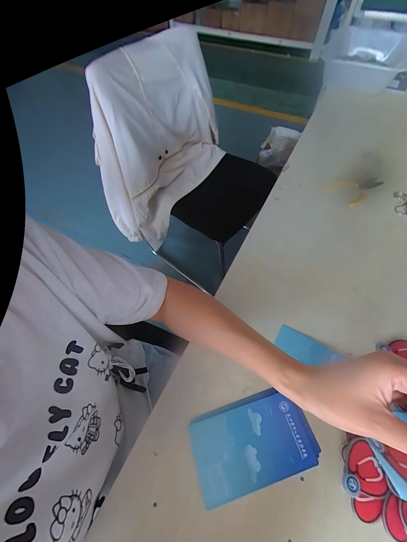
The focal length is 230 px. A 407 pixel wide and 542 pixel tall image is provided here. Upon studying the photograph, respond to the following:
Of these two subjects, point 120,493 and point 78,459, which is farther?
point 120,493

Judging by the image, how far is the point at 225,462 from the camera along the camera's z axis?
0.26 m

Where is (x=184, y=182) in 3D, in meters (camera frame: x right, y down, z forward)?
(-0.076, -0.360, 0.917)

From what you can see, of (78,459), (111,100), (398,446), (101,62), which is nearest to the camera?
(398,446)

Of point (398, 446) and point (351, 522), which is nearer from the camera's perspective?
point (398, 446)

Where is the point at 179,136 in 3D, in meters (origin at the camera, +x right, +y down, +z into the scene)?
(-0.102, -0.568, 0.955)

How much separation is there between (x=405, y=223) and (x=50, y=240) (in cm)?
60.9

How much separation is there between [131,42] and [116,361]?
3.061 feet

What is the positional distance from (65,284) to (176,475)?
249 millimetres

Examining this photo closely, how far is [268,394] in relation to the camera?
0.30 m

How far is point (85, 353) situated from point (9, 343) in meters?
0.09

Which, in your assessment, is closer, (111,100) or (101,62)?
(101,62)

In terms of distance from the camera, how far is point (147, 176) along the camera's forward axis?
87.7cm

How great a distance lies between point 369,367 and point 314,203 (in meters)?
0.40

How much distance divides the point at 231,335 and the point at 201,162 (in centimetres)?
87.2

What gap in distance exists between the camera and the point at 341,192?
47.6 cm

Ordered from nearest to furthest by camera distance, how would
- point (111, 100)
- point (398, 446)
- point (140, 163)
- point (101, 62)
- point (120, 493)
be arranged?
point (398, 446) → point (120, 493) → point (101, 62) → point (111, 100) → point (140, 163)

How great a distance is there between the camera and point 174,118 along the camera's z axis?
0.91m

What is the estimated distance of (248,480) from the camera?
255 millimetres

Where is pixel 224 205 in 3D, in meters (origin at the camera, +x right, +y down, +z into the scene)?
(0.070, -0.222, 0.772)

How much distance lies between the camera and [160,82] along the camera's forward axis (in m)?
0.77

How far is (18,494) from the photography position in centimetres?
17.9

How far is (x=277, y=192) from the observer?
0.49 meters
